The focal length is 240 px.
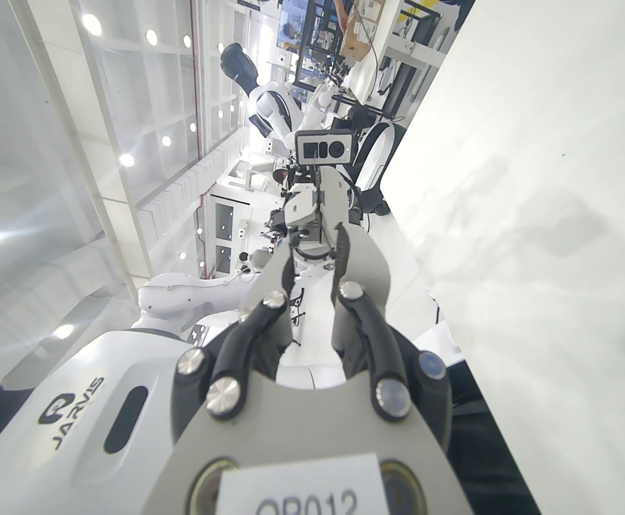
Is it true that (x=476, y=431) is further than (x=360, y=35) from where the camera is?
No

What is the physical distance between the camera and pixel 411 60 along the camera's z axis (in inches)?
51.19

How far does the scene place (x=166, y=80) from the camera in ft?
13.291

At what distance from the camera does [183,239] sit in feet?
18.317

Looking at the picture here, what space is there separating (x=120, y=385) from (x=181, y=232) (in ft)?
19.834

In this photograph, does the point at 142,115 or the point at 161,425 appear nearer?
the point at 161,425

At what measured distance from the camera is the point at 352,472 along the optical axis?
0.156 ft

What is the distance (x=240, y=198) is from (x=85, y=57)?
3381mm

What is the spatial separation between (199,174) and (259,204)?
4.966 ft

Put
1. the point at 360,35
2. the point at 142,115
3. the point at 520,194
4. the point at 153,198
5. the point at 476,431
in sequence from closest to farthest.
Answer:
the point at 520,194 → the point at 476,431 → the point at 360,35 → the point at 142,115 → the point at 153,198

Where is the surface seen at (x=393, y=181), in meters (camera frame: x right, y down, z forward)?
(0.175, -0.147, 0.491)

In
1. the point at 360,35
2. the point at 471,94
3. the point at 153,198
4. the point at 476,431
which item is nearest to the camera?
the point at 471,94

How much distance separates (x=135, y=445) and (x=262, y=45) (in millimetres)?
6591

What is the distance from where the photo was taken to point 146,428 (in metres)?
0.277

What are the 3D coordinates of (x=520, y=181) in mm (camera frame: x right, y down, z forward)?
(208, -66, 224)

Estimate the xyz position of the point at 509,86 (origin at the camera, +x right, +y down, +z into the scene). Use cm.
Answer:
(22.9, -19.0, 26.0)

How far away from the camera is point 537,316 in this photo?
0.185 metres

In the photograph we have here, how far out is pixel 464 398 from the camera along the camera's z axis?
24.28 inches

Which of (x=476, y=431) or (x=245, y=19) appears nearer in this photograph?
(x=476, y=431)

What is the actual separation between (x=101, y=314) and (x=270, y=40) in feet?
21.019

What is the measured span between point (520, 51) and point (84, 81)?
4.189m

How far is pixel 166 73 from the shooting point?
4.030m

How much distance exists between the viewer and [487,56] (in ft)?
0.990
